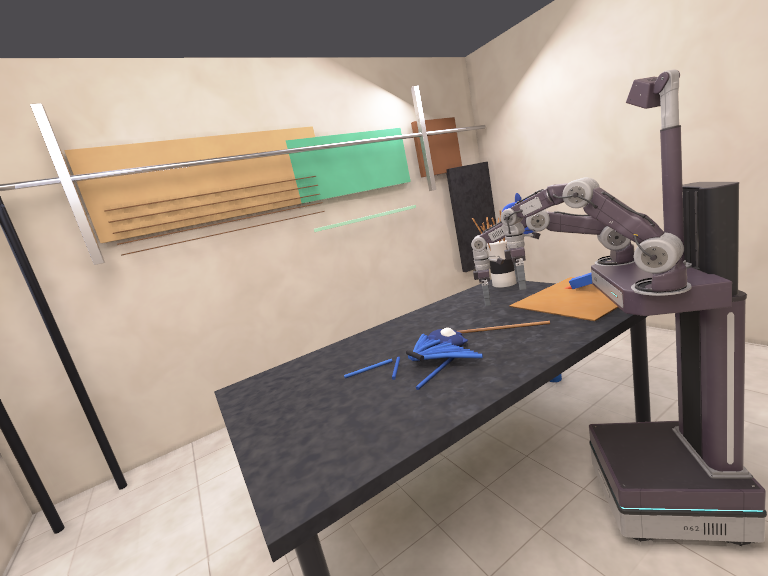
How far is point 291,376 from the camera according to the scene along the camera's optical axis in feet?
5.60

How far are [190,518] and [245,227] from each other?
187.2 cm

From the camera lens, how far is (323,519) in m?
0.90

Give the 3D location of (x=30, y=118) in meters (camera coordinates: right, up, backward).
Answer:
(-2.040, 0.978, -2.124)

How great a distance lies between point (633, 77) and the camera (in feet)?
8.38

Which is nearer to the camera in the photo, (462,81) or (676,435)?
(676,435)

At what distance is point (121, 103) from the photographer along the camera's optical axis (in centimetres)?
232.9

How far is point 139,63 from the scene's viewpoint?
2357 mm

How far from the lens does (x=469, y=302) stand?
220.2cm

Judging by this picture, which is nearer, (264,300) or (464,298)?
(464,298)

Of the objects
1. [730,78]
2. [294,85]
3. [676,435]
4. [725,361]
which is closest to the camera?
[725,361]

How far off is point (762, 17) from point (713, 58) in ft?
0.79

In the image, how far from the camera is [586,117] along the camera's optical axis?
9.478 feet

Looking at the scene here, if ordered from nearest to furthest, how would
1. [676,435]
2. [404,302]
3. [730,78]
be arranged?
[676,435]
[730,78]
[404,302]

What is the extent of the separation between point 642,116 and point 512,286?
1.57 meters

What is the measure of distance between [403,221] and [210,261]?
1.72 meters

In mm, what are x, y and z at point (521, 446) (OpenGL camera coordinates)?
(737, -849, -1971)

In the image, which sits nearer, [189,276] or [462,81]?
[189,276]

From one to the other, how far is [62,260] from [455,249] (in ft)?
10.36

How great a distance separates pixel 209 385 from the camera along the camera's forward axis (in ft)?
9.01

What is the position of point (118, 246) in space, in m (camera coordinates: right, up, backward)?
(-1.723, 0.269, -2.389)

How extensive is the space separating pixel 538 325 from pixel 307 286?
193.9cm

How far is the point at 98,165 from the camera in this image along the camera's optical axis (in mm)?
2249
